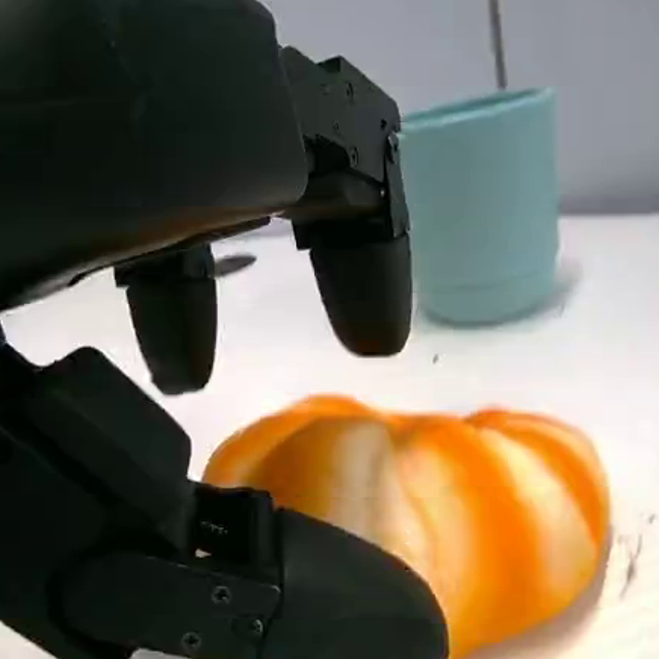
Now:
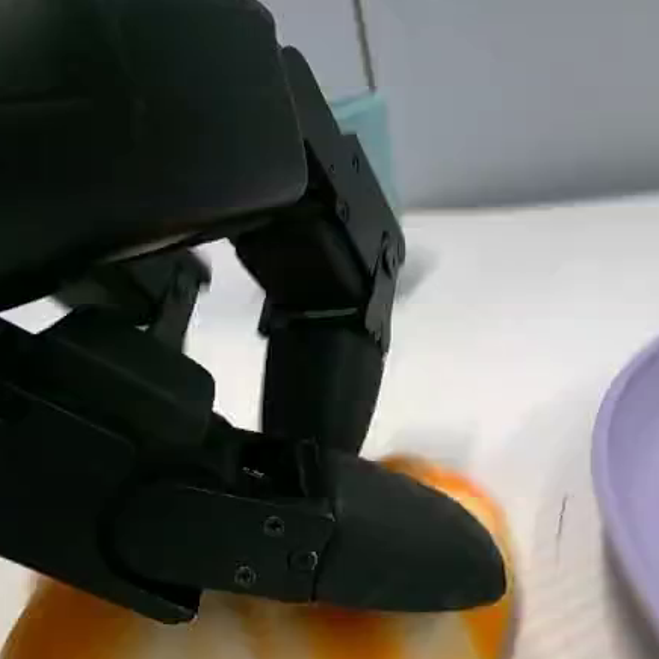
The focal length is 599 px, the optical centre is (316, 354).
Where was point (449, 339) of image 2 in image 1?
[630, 358]
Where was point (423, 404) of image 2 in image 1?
[624, 432]
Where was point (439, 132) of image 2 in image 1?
[574, 132]
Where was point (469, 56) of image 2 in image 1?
[616, 50]
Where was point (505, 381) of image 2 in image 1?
out of view
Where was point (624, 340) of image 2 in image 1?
out of view
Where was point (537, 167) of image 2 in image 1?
out of view
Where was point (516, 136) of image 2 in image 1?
out of view
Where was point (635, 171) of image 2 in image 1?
out of view
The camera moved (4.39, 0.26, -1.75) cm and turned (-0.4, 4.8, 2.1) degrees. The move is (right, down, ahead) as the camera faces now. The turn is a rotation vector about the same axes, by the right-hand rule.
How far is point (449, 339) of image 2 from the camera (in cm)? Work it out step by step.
In image 1: (630, 358)
Lens distortion: small
Without the rotation = (630, 358) rotated by (0.4, -4.8, -2.1) degrees = (568, 344)
Parallax in x = 568 - 449 = 119 px
Pixels from centre = 568 - 316 = 252 px
Depth = (focal length × move right - pixels from centre × move ahead) / parallax = (599 × 4.39 - 252 × (-1.75)) / 119 = (2629.61 - (-441)) / 119 = 3070.61 / 119 = 25.8 cm
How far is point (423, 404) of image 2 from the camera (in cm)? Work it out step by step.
In image 1: (624, 432)
Lens distortion: small
Without the rotation = (624, 432) rotated by (0.4, -4.8, -2.1) degrees = (565, 415)
Parallax in x = 565 - 423 = 142 px
Pixels from centre = 565 - 316 = 249 px
Depth = (focal length × move right - pixels from centre × move ahead) / parallax = (599 × 4.39 - 249 × (-1.75)) / 142 = (2629.61 - (-435.75)) / 142 = 3065.36 / 142 = 21.6 cm
